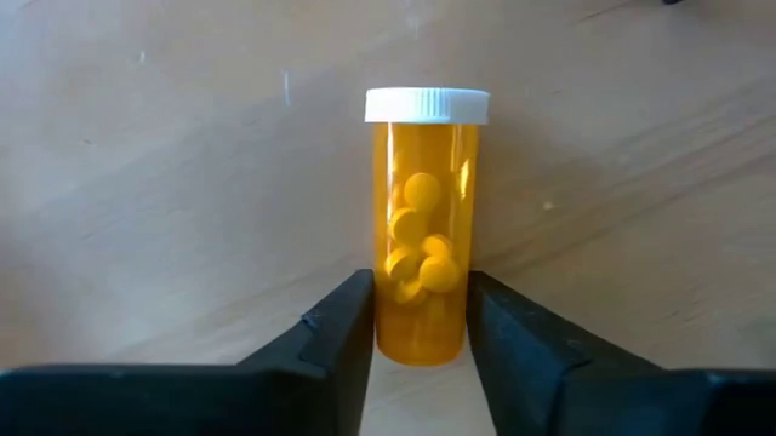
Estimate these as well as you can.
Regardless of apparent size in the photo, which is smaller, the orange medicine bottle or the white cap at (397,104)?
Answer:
The white cap.
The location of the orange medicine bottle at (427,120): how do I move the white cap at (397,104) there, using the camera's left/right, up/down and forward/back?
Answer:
Right by 0.6 cm; down by 0.3 cm; forward by 0.0 cm.
